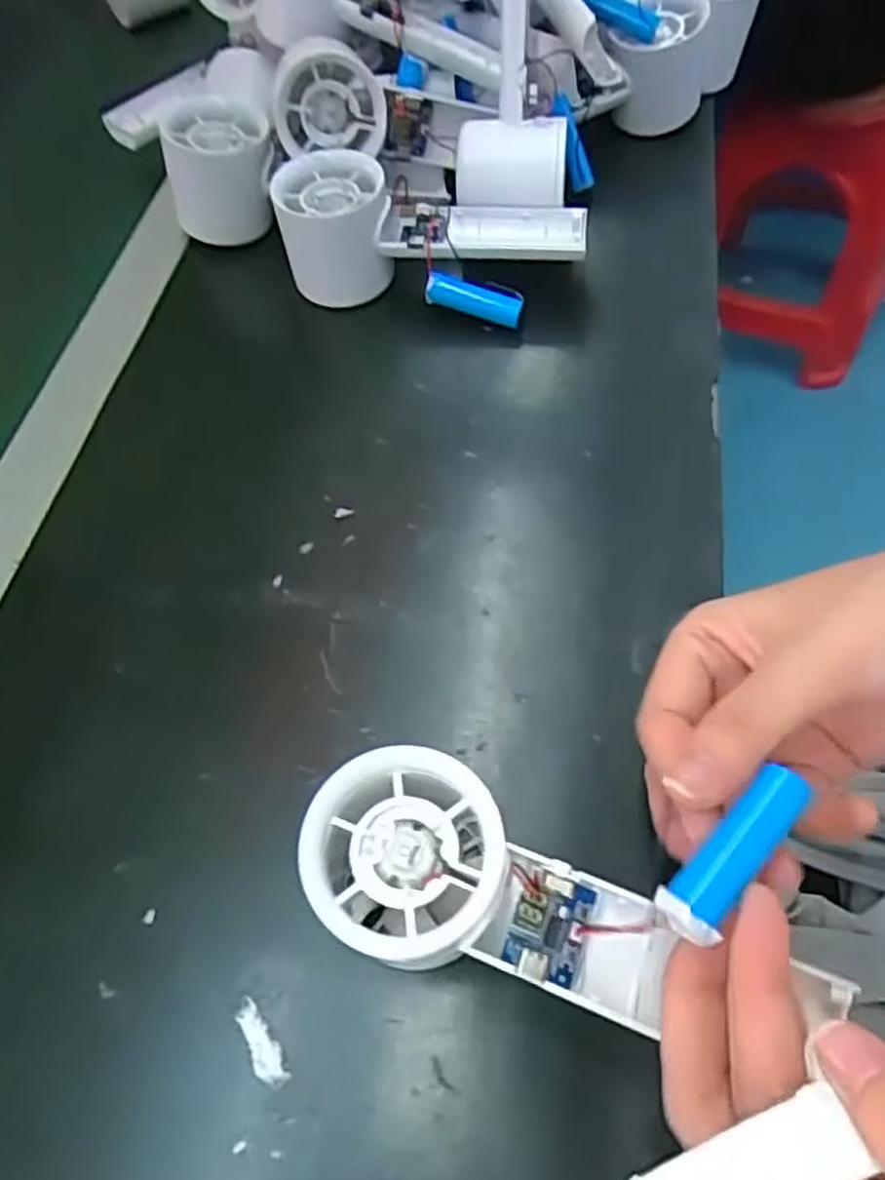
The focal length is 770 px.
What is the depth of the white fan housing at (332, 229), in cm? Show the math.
Opposite edges: (331, 150), (331, 309)
Real span ≈ 8.4 cm
Span in the image = 309 − 150 = 159 px
Distance from the camera = focal length × real span / span in the image = 770 × 8.4 / 159 = 40.7 cm
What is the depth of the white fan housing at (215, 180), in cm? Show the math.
Opposite edges: (213, 94), (213, 247)
Real span ≈ 8.6 cm
Span in the image = 247 − 94 = 153 px
Distance from the camera = focal length × real span / span in the image = 770 × 8.6 / 153 = 43.3 cm
